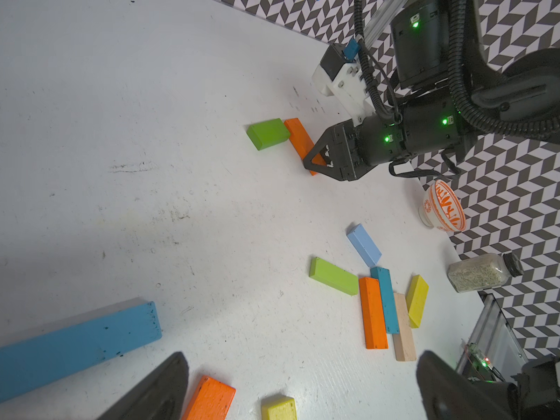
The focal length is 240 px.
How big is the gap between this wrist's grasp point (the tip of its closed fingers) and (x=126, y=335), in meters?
0.147

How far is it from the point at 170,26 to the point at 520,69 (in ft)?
1.320

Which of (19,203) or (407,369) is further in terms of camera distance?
(407,369)

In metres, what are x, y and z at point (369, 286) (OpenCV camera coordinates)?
(0.130, 0.104, 0.327)

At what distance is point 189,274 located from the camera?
225 millimetres

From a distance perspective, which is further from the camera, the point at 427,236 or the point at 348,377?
the point at 427,236

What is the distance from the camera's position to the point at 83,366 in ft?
0.517

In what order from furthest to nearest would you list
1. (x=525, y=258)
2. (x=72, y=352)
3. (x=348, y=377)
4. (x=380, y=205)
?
(x=525, y=258), (x=380, y=205), (x=348, y=377), (x=72, y=352)

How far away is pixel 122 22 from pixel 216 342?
0.363 meters

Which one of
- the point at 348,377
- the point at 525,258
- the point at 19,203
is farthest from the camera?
the point at 525,258

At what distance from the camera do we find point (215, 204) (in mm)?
269

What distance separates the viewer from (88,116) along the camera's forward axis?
0.788ft

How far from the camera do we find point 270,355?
230 millimetres

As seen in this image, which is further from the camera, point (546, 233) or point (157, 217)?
point (546, 233)

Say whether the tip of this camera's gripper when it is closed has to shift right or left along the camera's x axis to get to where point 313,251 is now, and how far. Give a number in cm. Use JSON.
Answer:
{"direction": "right", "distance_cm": 4.1}

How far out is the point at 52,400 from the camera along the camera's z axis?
5.98 inches

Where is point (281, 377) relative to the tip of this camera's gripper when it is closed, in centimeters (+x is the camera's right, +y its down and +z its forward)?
(-0.3, 10.1, 13.5)

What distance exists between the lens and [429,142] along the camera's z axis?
245 mm

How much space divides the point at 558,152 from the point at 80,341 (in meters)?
0.758

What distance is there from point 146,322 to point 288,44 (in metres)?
0.550

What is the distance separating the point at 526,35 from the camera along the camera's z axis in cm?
45.4

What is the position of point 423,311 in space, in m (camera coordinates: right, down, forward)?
(0.238, 0.158, 0.369)

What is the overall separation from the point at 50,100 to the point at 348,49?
0.982 ft

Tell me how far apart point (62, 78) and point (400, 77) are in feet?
1.087

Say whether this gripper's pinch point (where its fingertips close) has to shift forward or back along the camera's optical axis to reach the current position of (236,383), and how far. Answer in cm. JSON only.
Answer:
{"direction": "forward", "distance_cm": 11.3}

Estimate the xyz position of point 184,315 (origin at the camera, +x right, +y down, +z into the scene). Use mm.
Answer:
(-84, 88, 208)

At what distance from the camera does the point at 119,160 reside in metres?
0.236
